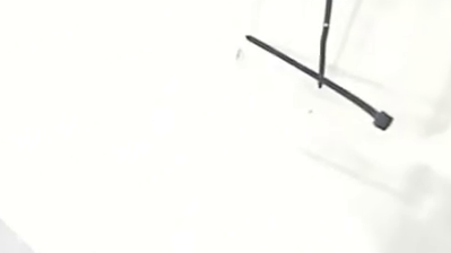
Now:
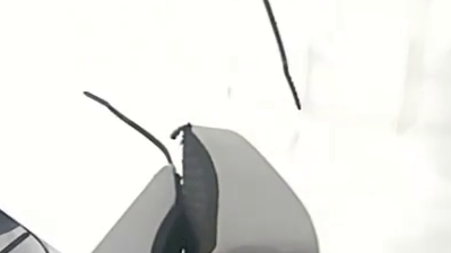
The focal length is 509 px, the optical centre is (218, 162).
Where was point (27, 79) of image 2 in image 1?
out of view
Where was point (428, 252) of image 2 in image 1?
out of view
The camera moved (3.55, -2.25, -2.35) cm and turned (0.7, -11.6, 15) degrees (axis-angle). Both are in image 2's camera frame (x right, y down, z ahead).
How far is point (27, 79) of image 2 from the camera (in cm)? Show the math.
Same point in image 1: out of view, so can't triangulate
Estimated depth ≈ 46.2 cm
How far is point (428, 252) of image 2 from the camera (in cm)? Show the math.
Same point in image 1: out of view, so can't triangulate
Estimated depth ≈ 19.4 cm
